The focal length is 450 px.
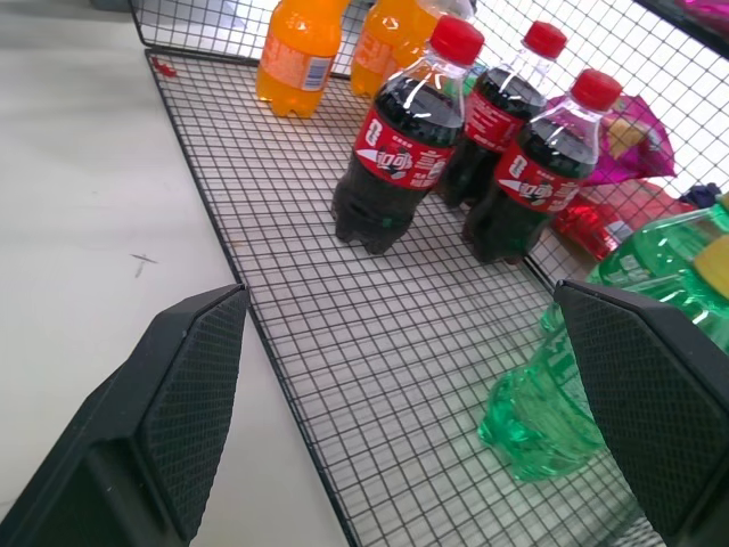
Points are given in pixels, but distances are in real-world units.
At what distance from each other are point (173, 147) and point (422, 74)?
0.642ft

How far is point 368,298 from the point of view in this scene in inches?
12.38

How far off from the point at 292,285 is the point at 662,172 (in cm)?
41.6

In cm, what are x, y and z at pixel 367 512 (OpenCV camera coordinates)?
(0.4, 11.6, 21.6)

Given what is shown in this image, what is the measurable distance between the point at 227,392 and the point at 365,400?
18.1 centimetres

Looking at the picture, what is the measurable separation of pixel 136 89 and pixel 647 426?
421 mm

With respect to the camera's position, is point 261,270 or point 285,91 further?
point 285,91

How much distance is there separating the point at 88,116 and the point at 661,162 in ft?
1.746

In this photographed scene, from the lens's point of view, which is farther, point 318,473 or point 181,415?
point 318,473

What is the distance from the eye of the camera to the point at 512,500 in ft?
0.822

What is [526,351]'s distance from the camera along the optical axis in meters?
0.339

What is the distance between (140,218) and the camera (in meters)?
0.284

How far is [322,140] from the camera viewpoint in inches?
16.87

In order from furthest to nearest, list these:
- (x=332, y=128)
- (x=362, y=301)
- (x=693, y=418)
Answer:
(x=332, y=128) → (x=362, y=301) → (x=693, y=418)

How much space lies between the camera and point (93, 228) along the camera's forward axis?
265 millimetres

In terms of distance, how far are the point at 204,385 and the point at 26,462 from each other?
0.162 metres

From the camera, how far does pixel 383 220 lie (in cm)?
31.7

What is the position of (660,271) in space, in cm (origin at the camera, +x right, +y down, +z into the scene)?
(18.0, -0.1, 26.5)

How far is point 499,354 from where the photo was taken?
32.6cm

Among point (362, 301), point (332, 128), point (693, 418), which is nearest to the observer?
point (693, 418)

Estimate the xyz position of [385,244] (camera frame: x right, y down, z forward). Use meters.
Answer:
(0.019, -0.021, 0.338)

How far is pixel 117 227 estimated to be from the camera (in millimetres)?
272
